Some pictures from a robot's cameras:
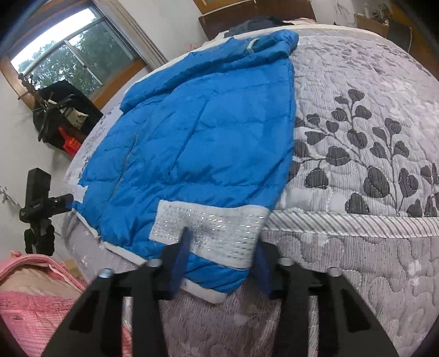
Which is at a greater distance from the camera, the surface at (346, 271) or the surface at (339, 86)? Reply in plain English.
The surface at (339, 86), I'd say.

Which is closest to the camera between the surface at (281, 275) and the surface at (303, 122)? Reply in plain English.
I'd say the surface at (281, 275).

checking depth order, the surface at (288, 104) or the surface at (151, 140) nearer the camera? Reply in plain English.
The surface at (288, 104) is nearer.

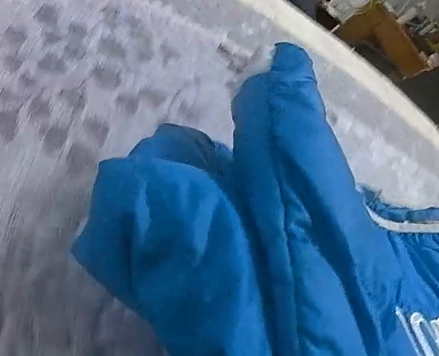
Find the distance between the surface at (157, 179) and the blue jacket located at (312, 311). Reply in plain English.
Straight line: 2.1 in.

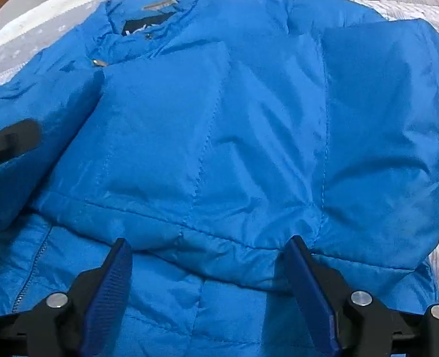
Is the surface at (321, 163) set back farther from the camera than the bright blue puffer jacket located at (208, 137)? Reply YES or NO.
NO

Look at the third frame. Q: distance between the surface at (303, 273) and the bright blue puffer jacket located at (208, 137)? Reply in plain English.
About 3.6 in apart.

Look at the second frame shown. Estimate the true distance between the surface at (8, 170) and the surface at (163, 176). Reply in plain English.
Estimated: 5.5 in.

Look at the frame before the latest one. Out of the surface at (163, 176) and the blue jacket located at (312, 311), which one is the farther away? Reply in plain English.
The surface at (163, 176), it's more distant.

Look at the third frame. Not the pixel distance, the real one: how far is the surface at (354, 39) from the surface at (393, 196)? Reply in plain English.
About 4.0 in apart.

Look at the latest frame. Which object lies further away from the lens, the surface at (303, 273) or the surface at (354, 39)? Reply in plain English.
The surface at (354, 39) is farther.

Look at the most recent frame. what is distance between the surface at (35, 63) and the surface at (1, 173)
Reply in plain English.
Close to 9.7 in.

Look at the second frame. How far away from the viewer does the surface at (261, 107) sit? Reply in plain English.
Depth: 4.5 in.

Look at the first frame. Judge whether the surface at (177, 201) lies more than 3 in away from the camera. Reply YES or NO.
YES

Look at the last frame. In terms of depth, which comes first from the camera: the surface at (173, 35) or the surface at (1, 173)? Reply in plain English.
The surface at (1, 173), it seems.

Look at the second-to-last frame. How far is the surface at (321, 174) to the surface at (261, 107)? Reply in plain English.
It's about 1.2 in.

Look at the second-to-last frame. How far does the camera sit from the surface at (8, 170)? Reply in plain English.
It's about 7.6 in away.

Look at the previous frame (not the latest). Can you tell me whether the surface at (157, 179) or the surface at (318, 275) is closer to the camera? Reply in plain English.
The surface at (318, 275) sits closer.

